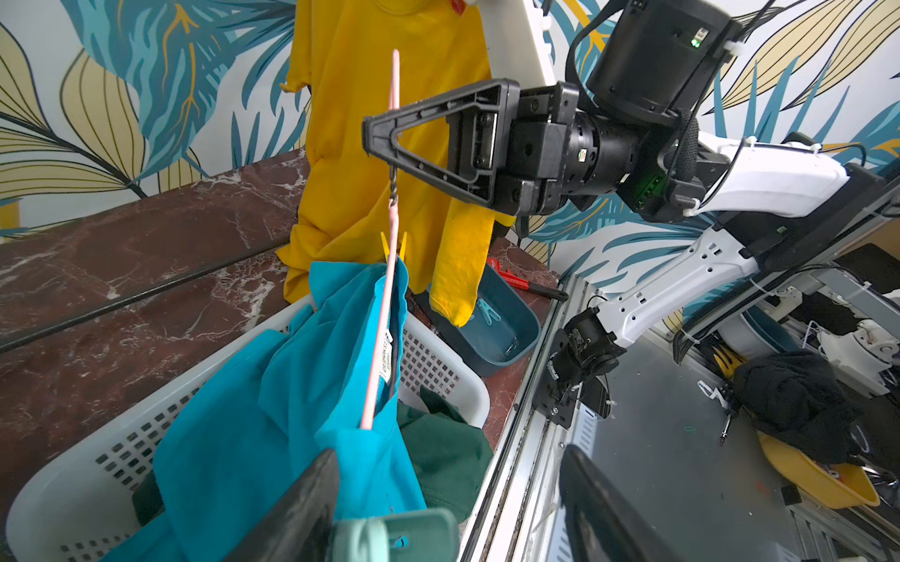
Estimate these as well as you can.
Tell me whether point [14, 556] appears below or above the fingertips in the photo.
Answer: below
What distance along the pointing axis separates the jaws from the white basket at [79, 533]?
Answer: approx. 7.3 cm
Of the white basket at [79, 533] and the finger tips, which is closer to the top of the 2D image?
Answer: the finger tips
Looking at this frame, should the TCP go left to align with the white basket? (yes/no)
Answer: yes
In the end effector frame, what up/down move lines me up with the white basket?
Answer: 18.8 cm down
